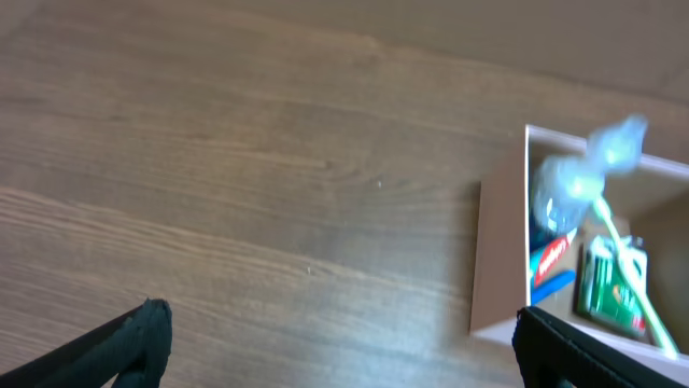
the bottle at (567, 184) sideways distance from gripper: 18.2 centimeters to the right.
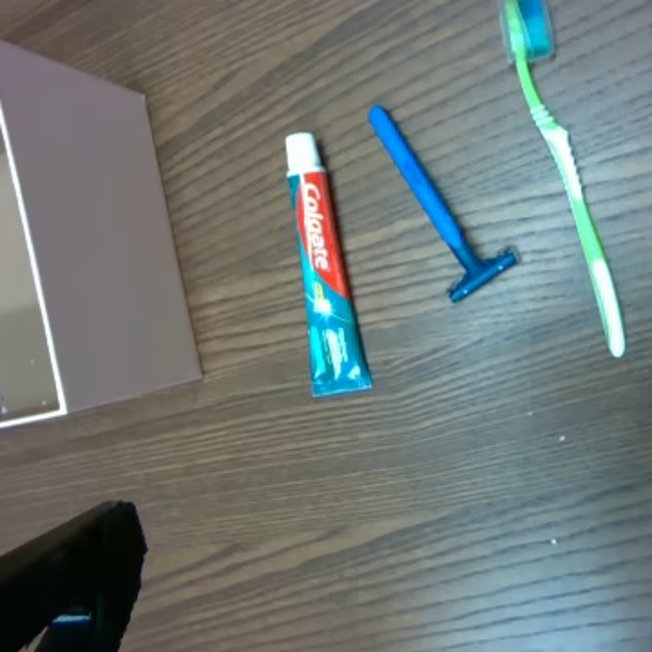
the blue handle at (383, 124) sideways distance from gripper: 1.7 centimeters to the left.
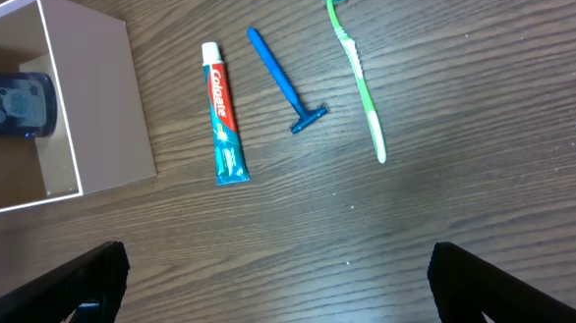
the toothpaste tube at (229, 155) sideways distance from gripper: 4.7 centimeters to the left.
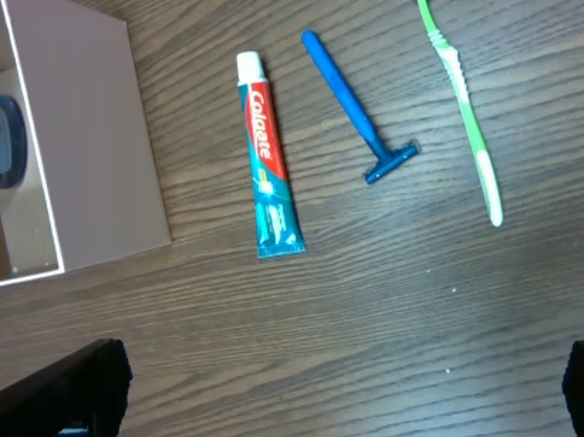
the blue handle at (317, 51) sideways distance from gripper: 1.7 centimeters to the left.
